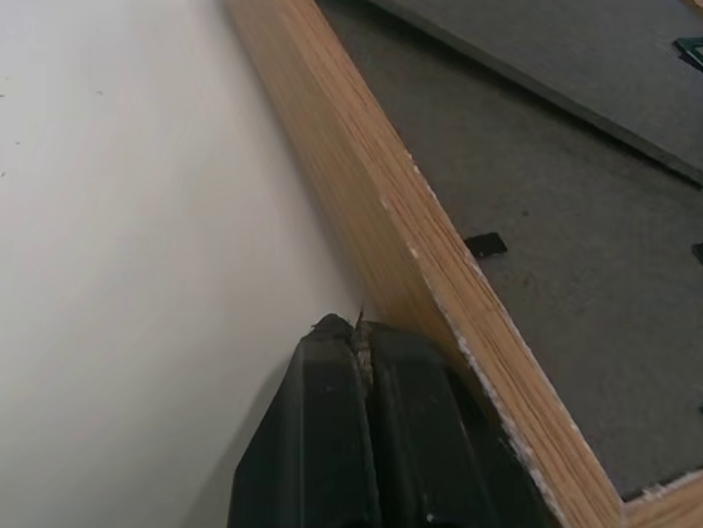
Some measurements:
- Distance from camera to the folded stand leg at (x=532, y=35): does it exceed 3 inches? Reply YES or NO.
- YES
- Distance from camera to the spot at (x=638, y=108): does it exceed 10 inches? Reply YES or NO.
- NO
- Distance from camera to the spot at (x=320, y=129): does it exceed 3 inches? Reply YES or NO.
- YES
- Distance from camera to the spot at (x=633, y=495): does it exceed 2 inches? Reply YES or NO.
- YES
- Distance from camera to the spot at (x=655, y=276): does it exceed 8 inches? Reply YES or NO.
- NO
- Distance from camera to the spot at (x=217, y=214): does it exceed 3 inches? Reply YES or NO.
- YES
